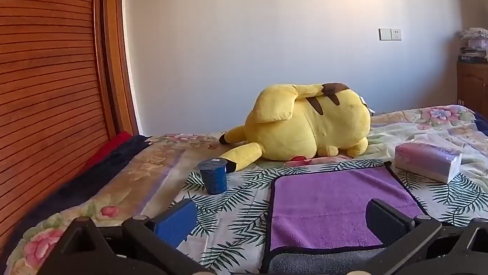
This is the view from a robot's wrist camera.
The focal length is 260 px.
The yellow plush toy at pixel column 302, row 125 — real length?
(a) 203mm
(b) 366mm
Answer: b
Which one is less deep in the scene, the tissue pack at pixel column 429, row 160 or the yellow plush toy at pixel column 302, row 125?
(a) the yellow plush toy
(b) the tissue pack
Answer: b
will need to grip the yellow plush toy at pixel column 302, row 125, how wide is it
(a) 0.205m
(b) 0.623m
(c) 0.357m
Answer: a
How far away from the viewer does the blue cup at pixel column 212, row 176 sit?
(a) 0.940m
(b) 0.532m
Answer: b
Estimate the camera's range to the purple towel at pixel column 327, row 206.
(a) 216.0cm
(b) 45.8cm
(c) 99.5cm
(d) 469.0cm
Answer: b
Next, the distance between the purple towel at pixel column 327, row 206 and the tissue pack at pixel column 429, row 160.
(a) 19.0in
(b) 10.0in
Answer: b
